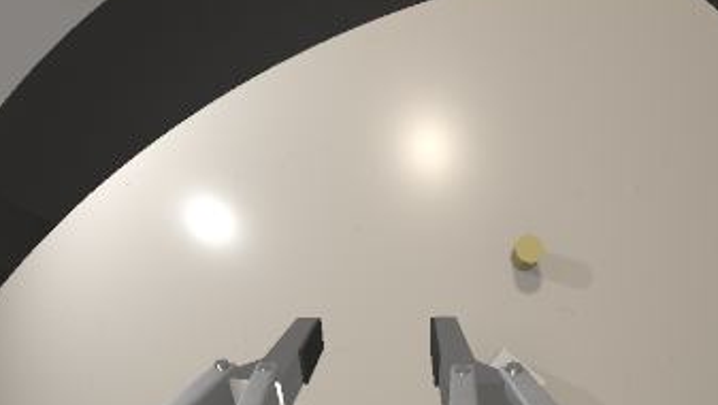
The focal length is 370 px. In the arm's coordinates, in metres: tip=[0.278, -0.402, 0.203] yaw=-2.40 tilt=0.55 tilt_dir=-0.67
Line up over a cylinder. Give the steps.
Cylinder: pixel (527, 252)
Where the gripper would land: (410, 350)
Gap right in the image ≈ 0.093 m
Gap up in the image ≈ 0.068 m
Image right, in the arm's axes = (cos(yaw), sin(yaw)) = (cos(-2.40), sin(-2.40)) = (-0.737, -0.675)
Image up, in the arm's axes = (-sin(yaw), cos(yaw)) = (0.675, -0.737)
Move = gap right × image right + gap up × image up = 0.093 × (-0.737, -0.675) + 0.068 × (0.675, -0.737) = (-0.023, -0.113) m
Target = tip + move = (0.278, -0.402) + (-0.023, -0.113) = (0.255, -0.515) m
Distance to move = √((-0.023)² + (-0.113)²) = 0.115 m
Lined up to begin with (within 0.02 m)? 0.115 ≥ 0.02, so no
